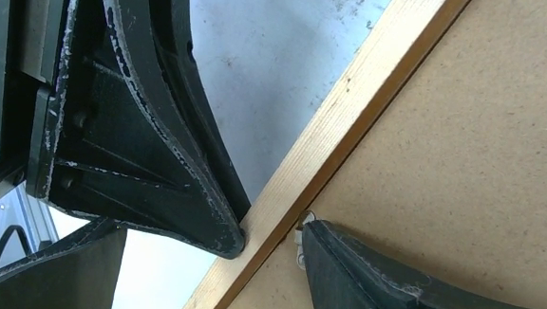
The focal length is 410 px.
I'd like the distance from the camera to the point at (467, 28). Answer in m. approx. 0.123 m
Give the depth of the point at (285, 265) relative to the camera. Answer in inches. approx. 6.5 in
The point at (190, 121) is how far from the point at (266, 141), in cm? approx. 4.5 cm
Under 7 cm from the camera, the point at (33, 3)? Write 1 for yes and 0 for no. 0
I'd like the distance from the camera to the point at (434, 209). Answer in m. approx. 0.127 m
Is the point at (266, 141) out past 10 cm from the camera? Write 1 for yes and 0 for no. 1
